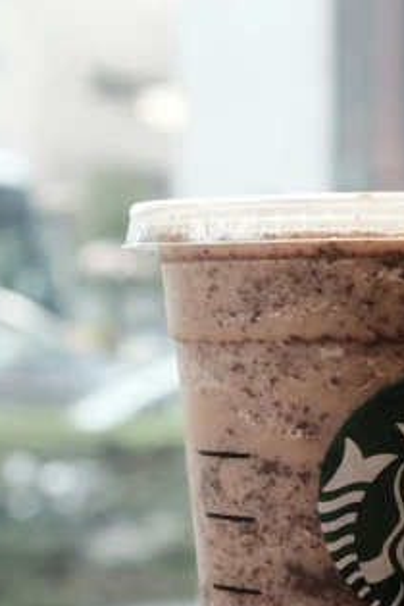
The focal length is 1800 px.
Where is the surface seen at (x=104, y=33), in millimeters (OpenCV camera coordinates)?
(-201, -558, 3744)

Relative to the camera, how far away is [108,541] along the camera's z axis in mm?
3673

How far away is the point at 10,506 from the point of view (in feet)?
12.2

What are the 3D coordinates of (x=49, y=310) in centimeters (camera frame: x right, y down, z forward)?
(-31, 2, 372)

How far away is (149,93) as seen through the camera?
3729 mm

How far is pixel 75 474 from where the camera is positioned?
3695mm

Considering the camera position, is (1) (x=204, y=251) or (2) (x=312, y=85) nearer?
(1) (x=204, y=251)

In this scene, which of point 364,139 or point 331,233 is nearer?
point 331,233

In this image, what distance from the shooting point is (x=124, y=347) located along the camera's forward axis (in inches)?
146

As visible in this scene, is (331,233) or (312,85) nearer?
(331,233)

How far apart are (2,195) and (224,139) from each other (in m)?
0.48

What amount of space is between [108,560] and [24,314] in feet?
1.75

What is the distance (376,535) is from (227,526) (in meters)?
0.07

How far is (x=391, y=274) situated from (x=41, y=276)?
10.1 ft

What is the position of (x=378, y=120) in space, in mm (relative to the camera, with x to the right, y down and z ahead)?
(340, -353, 3481)

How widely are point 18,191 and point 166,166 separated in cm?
31

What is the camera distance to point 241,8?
143 inches

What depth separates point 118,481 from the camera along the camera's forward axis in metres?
3.69

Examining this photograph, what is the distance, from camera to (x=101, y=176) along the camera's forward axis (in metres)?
3.73

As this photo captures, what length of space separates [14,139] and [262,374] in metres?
3.12

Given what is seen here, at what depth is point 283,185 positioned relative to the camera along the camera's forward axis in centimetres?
358
